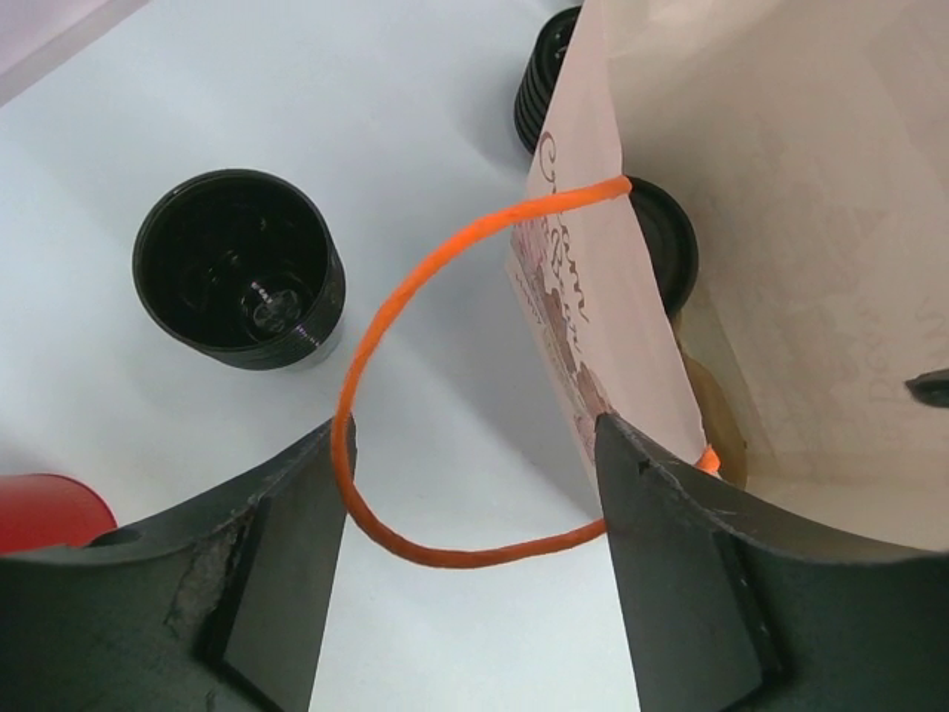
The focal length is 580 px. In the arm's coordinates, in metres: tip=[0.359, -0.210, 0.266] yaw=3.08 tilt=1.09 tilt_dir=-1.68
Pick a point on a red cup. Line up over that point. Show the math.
Red cup: pixel (48, 511)
Spot straight below the gripper: (446, 464)
Gap right in the picture ≈ -0.222 m
Gap up in the picture ≈ -0.027 m
Picture right, in the arm's axes = (cos(yaw), sin(yaw)) = (cos(3.08), sin(3.08)) = (-0.998, 0.062)
Picture up, in the arm's axes = (-sin(yaw), cos(yaw)) = (-0.062, -0.998)
Move = gap right × picture right + gap up × picture up = -0.222 × (-0.998, 0.062) + (-0.027) × (-0.062, -0.998) = (0.223, 0.013) m
New position = tip + move = (0.359, -0.210) + (0.223, 0.013) = (0.582, -0.197) m
Length of the move = √(0.223² + 0.013²) = 0.223 m
Lined up to begin with (within 0.02 m)? 0.223 ≥ 0.02, so no
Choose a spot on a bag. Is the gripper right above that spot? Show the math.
Bag: pixel (789, 119)
Spot straight below the gripper: (446, 464)
Gap right in the picture ≈ 0.158 m
Gap up in the picture ≈ 0.155 m
Picture right, in the arm's axes = (cos(yaw), sin(yaw)) = (cos(3.08), sin(3.08)) = (-0.998, 0.062)
Picture up, in the arm's axes = (-sin(yaw), cos(yaw)) = (-0.062, -0.998)
Move = gap right × picture right + gap up × picture up = 0.158 × (-0.998, 0.062) + 0.155 × (-0.062, -0.998) = (-0.167, -0.145) m
New position = tip + move = (0.359, -0.210) + (-0.167, -0.145) = (0.192, -0.355) m
Length of the move = √((-0.167)² + (-0.145)²) = 0.221 m
Lined up (within 0.02 m)? 0.221 ≥ 0.02, so no
